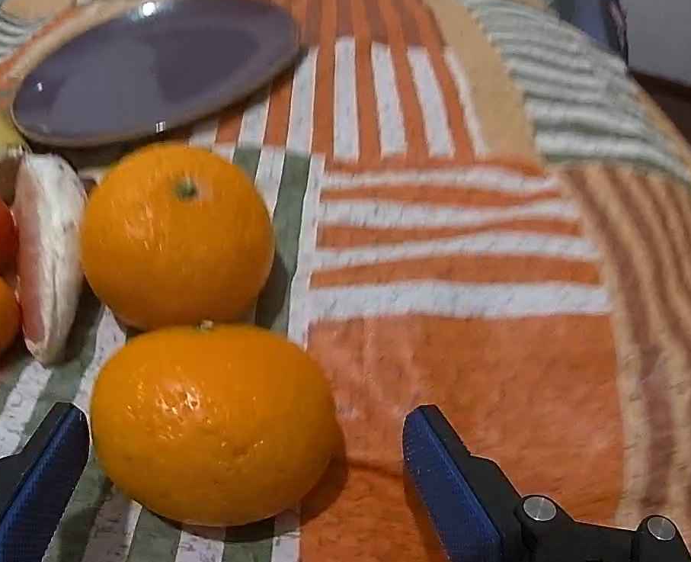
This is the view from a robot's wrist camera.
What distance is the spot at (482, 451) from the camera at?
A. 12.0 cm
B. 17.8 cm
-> A. 12.0 cm
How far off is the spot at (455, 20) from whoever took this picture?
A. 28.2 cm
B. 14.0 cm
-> A. 28.2 cm
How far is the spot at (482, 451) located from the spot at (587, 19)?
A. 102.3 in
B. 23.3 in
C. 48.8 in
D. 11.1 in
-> C. 48.8 in
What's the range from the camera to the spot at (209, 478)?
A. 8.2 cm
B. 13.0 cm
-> A. 8.2 cm
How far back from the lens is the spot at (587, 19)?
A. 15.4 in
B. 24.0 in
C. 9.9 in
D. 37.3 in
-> D. 37.3 in
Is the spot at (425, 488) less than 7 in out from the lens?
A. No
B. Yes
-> B. Yes
